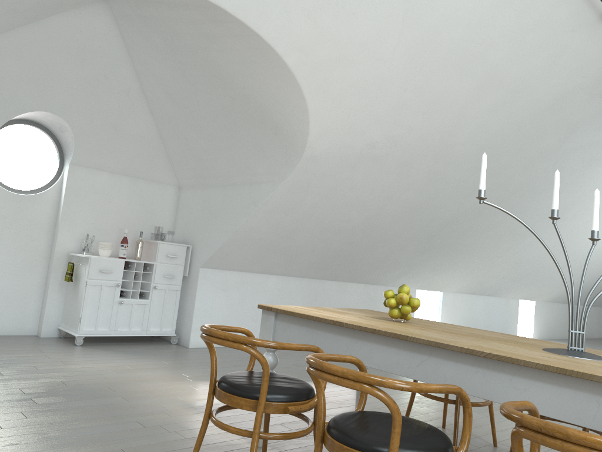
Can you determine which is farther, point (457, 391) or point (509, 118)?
point (509, 118)

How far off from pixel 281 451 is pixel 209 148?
3.46 meters

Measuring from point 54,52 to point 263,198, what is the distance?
7.73ft

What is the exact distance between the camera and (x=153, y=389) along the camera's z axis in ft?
13.0

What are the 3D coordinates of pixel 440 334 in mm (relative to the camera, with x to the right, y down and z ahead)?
(669, 595, 2496)

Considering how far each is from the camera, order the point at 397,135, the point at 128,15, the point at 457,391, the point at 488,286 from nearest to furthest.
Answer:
the point at 457,391 → the point at 128,15 → the point at 397,135 → the point at 488,286

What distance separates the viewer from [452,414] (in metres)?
4.26

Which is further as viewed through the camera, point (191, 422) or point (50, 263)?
point (50, 263)

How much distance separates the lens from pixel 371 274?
307 inches

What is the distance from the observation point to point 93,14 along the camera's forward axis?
4.61 m

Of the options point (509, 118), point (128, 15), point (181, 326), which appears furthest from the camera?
point (181, 326)

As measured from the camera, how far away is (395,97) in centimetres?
467

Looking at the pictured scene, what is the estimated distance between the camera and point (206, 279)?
6068 mm

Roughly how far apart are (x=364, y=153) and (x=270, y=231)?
1419 mm

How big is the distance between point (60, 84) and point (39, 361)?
254 centimetres

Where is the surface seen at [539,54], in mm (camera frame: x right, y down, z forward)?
(2219, -1446, 4839)

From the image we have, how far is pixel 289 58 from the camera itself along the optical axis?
3915mm

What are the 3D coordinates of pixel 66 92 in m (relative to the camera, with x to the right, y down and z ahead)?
(-2.28, -1.15, 5.06)

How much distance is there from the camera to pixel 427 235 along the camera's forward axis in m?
7.29

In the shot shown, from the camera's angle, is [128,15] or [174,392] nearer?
[174,392]

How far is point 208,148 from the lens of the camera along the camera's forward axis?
562 centimetres

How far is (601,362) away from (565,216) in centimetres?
706

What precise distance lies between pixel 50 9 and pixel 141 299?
3.04 m
